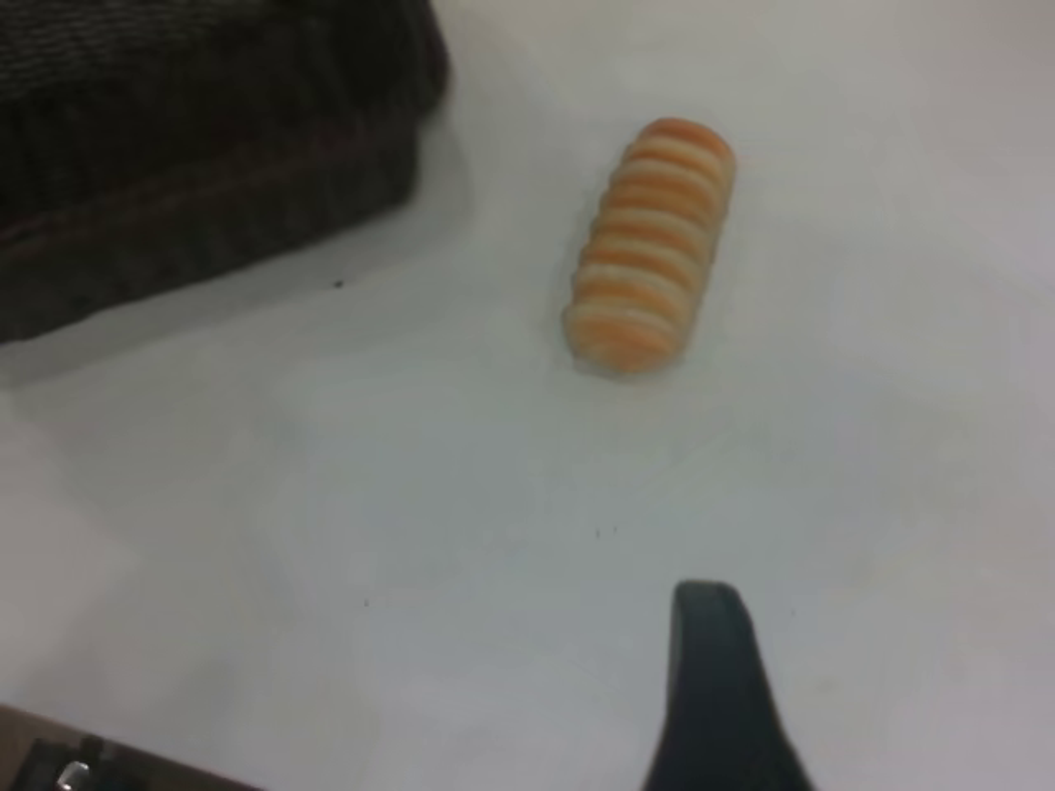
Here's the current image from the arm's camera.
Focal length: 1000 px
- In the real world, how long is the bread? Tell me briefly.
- Around 135 millimeters long.
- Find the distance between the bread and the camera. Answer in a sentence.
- I'd say 486 millimeters.
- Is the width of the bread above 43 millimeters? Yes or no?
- yes
